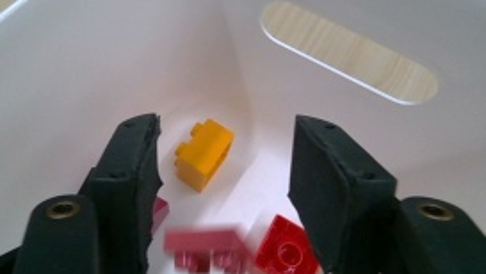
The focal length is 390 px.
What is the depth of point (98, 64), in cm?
16.6
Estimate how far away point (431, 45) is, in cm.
15.0
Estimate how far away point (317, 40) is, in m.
0.31
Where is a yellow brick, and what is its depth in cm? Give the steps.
Location: (203, 153)
Opposite edges: (181, 181), (220, 125)
Apparent span = sqrt((220 - 181)**2 + (181 - 125)**2) = 68 px
True span ~ 4.2 cm
Distance from the camera = focal length * true span / apparent span = 390 * 4.2 / 68 = 24.1 cm
